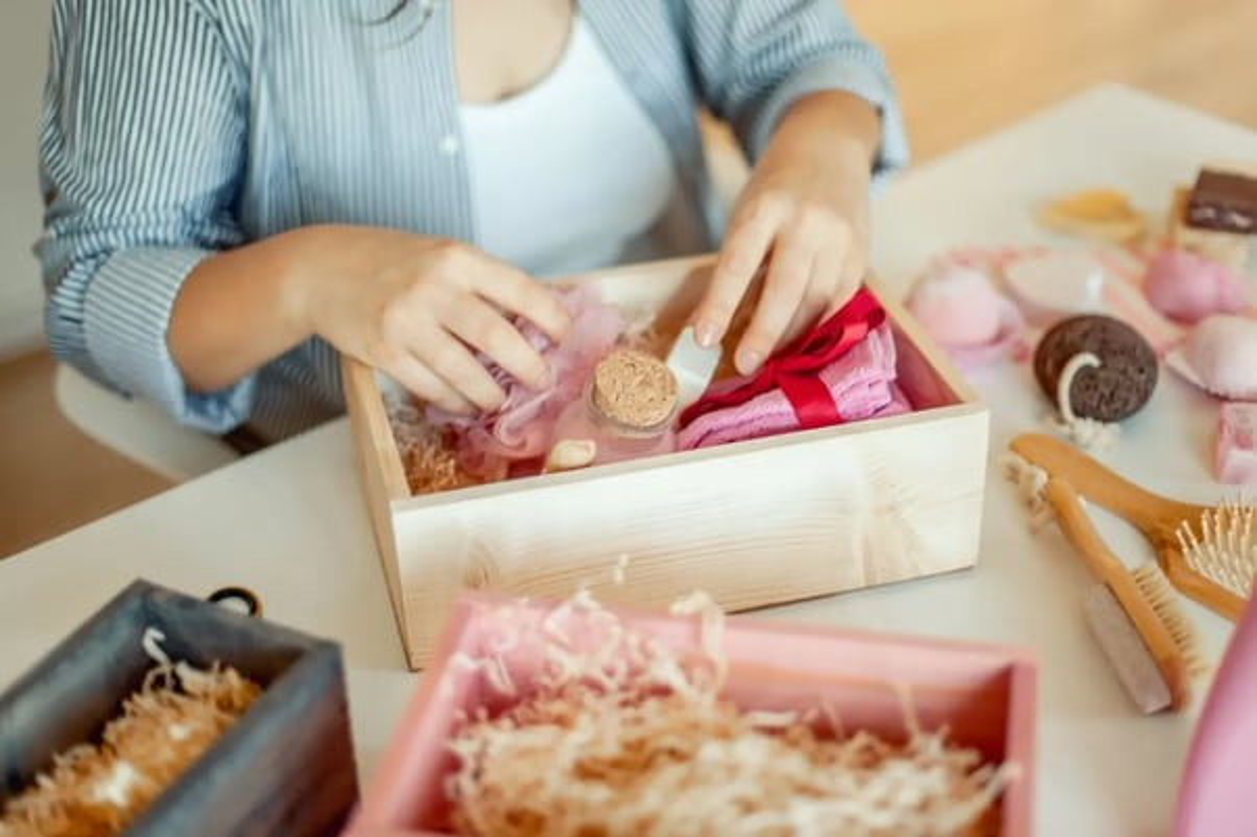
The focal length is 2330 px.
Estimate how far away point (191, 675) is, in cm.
94.8
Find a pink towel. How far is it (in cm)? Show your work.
Pixel: (777, 412)
Endpoints: (677, 439), (894, 368)
Size in pixels = sqrt((894 - 677)^2 + (439 - 368)^2) = 228 px
Real size ≈ 10.9 cm
Distance from the camera = focal length * real size / size in pixels = 2330 * 10.9 / 228 = 111.4 cm
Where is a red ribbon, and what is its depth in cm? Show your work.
Pixel: (802, 366)
Endpoints: (683, 426), (884, 312)
Size in pixels = sqrt((884 - 683)^2 + (426 - 312)^2) = 231 px
Real size ≈ 11.4 cm
Distance from the camera = focal length * real size / size in pixels = 2330 * 11.4 / 231 = 115.0 cm
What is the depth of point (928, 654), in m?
0.915
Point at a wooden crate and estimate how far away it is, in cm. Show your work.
Pixel: (694, 495)
Endpoints: (374, 533), (982, 464)
Size in pixels = sqrt((982 - 374)^2 + (533 - 464)^2) = 612 px
Real size ≈ 28.5 cm
Distance from the camera = focal length * real size / size in pixels = 2330 * 28.5 / 612 = 108.5 cm
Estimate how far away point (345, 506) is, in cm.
120.9
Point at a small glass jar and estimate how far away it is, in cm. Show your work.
Pixel: (623, 408)
Endpoints: (554, 441), (671, 374)
Size in pixels = sqrt((671 - 554)^2 + (441 - 374)^2) = 135 px
Real size ≈ 6.4 cm
Distance from the camera = focal length * real size / size in pixels = 2330 * 6.4 / 135 = 110.5 cm
